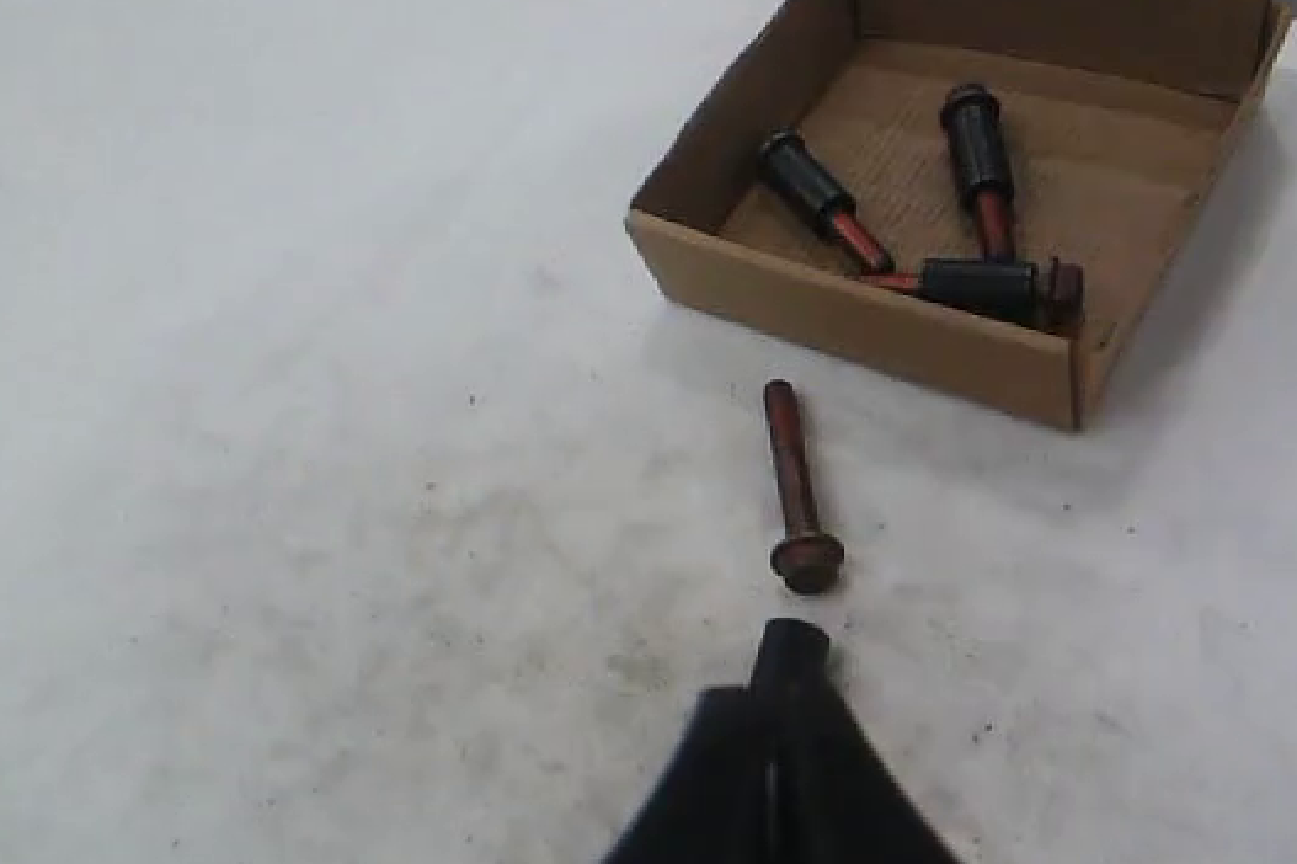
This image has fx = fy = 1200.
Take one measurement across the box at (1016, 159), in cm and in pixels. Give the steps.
True size ~ 16.5 cm
Opposite edges: (731, 65), (1196, 219)
Apparent size = sqrt((1196 - 731)**2 + (219 - 65)**2) = 490 px
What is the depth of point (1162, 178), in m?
0.393
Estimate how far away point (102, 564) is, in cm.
39.8
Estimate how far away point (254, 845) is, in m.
0.329
